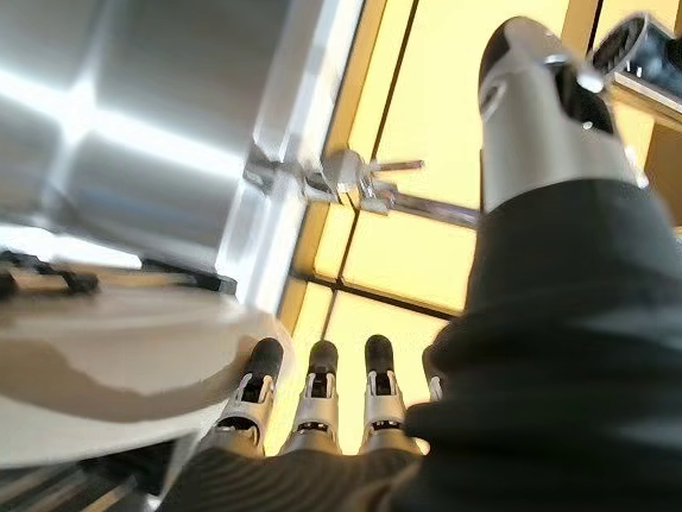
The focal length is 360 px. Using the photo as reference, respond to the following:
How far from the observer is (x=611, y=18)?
0.46 m

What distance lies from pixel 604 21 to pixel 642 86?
0.40 meters

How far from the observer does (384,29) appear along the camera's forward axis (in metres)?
0.51

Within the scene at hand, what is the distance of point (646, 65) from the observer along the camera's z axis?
17.0 centimetres

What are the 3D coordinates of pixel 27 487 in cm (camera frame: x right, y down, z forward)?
(-23.7, 17.6, 27.6)

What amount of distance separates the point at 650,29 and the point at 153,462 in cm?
44.3

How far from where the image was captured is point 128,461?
32.1cm

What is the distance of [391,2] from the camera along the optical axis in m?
0.51

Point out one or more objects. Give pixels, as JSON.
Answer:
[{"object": "white plate", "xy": [93, 375]}]

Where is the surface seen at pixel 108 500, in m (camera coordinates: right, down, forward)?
(-0.197, 0.208, 0.310)

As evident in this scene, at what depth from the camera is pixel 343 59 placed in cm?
33.4

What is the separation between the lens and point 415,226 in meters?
0.47

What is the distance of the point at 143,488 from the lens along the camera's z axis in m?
0.33

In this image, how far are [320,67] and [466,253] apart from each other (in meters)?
0.29

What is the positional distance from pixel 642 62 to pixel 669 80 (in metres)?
0.02
